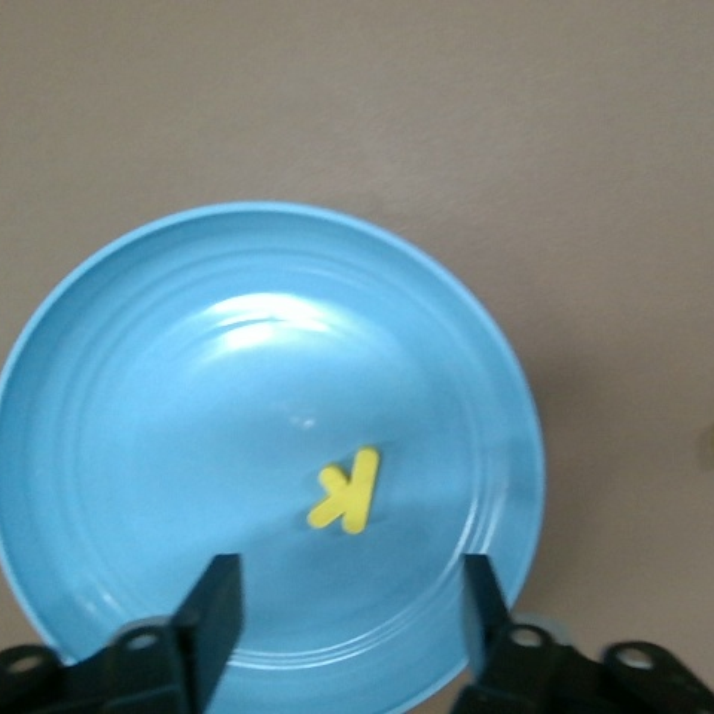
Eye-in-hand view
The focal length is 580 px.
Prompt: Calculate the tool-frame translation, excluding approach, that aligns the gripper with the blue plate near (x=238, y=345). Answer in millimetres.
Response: Shift 46 mm left and 64 mm up.

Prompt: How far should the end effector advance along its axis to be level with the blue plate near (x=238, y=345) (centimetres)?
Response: About 6 cm.

